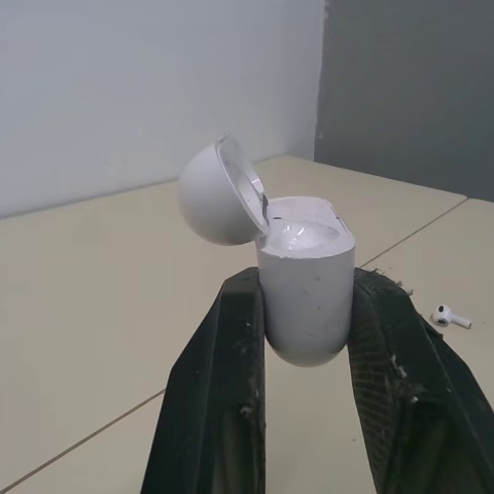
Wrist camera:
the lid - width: 1.8 cm
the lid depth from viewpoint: 7.5 cm
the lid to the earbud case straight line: 2.4 cm
